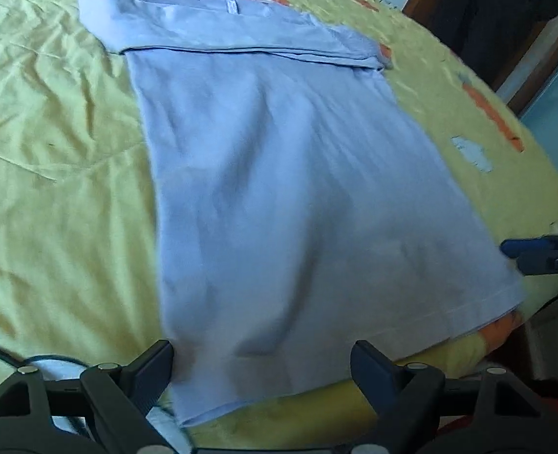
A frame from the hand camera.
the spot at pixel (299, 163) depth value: 0.249m
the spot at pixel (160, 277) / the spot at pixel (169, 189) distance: 0.050m
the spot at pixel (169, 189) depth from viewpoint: 0.189m
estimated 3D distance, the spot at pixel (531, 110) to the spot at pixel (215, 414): 1.775m
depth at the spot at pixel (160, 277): 0.166m
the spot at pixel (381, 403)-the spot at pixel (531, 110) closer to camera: the spot at pixel (381, 403)
